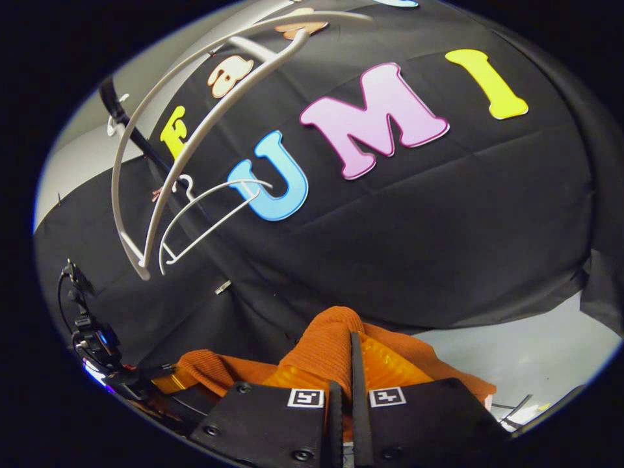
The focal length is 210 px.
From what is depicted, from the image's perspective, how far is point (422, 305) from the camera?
30.35 inches

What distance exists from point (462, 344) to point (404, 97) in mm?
1343

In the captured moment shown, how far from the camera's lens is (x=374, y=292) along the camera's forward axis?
0.81 m

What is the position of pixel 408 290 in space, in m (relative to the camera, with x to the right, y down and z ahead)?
(0.384, 0.262, 0.745)

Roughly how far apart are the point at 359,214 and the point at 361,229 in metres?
0.06

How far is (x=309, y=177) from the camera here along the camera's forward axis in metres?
0.63

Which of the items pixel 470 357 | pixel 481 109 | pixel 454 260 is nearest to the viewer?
pixel 481 109

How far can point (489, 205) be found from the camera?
0.42m

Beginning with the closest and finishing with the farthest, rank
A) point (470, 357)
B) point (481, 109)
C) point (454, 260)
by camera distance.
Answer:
point (481, 109), point (454, 260), point (470, 357)

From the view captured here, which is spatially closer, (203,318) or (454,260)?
(454,260)

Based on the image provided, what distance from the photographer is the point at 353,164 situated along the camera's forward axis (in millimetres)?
550

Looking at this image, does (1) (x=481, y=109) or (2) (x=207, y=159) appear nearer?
(1) (x=481, y=109)

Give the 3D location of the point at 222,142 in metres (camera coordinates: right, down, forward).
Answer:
(-0.358, -0.395, 0.679)

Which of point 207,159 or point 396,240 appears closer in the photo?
point 396,240

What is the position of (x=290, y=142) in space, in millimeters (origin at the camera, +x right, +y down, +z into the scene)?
(-77, -323, 589)

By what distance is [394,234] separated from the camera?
0.62 metres

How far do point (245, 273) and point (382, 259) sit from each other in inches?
26.77

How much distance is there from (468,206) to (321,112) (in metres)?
0.52

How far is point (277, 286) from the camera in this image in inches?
41.26

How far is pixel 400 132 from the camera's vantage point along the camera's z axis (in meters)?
0.44

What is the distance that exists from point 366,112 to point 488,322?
1.26m

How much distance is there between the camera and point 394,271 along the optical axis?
709mm
